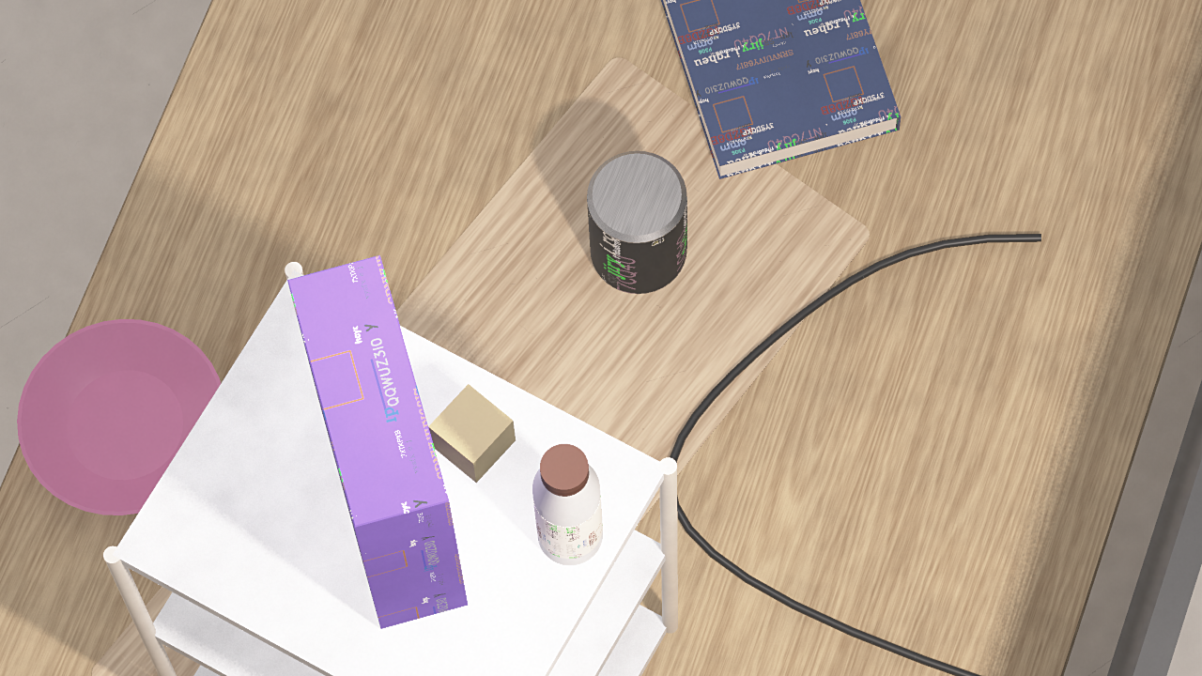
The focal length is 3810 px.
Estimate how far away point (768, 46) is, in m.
2.94
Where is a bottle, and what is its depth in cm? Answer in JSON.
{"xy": [567, 506], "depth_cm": 235.0}
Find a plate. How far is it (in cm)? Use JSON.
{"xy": [112, 412], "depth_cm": 287.1}
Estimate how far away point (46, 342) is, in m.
3.75
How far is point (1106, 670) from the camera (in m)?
3.61
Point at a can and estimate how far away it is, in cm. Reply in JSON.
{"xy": [638, 222], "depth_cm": 280.2}
